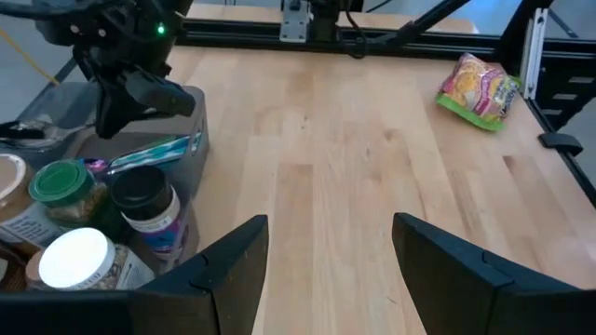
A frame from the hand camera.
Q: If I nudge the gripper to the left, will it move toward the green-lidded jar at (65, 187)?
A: Yes
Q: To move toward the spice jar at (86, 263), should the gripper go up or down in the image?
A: Down
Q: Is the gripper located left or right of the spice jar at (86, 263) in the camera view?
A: Right
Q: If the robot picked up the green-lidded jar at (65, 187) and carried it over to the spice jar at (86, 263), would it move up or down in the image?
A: Down
